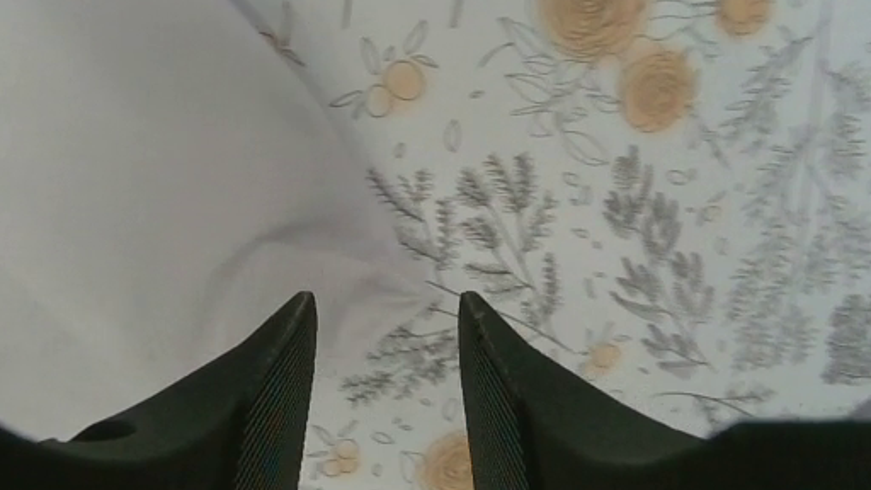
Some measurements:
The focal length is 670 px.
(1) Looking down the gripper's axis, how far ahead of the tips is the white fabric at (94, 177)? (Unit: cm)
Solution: 5.0
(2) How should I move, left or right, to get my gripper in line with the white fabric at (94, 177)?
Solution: left
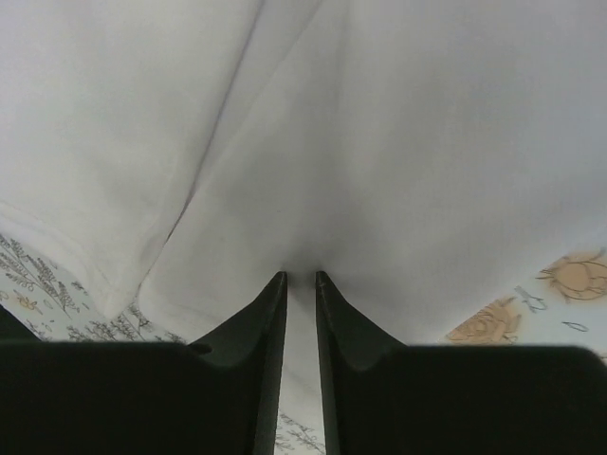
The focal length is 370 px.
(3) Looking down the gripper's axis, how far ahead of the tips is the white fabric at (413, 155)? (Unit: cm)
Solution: 1.0
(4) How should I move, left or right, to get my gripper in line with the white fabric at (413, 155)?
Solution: right
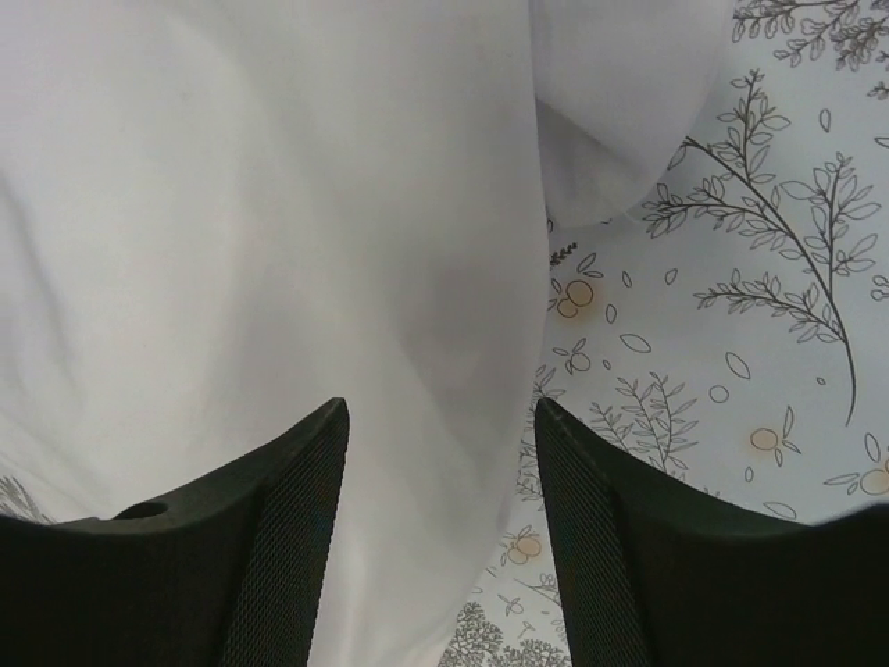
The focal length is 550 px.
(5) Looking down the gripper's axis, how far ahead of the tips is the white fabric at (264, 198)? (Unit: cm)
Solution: 7.5
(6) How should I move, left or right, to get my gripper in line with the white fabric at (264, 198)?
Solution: left
